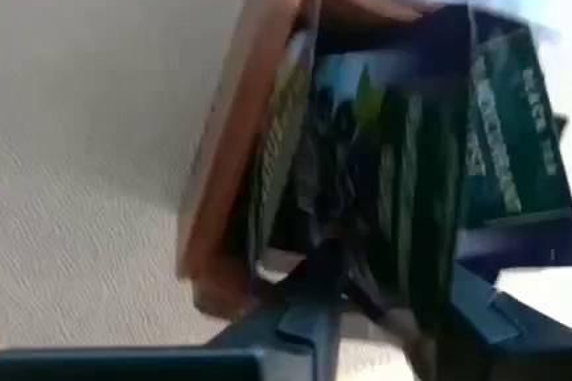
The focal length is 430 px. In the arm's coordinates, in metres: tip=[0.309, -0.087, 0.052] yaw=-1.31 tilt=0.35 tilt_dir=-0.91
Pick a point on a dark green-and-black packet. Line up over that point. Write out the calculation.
Dark green-and-black packet: at (435, 160)
Going straight down, the gripper lands at: (311, 197)
Offset right in the image ≈ -0.001 m
Offset up in the image ≈ 0.029 m
Image right, in the arm's axes = (cos(yaw), sin(yaw)) = (cos(-1.31), sin(-1.31)) = (0.258, -0.966)
Image up, in the arm's axes = (-sin(yaw), cos(yaw)) = (0.966, 0.258)
Move = offset right · image right + offset up · image up = -0.001 · (0.258, -0.966) + 0.029 · (0.966, 0.258) = (0.028, 0.008) m
Goal = tip + move = (0.309, -0.087) + (0.028, 0.008) = (0.337, -0.079) m
Length of the move = √(0.028² + 0.008²) = 0.029 m
Lined up before moving (within 0.02 m)? 0.029 ≥ 0.02, so no
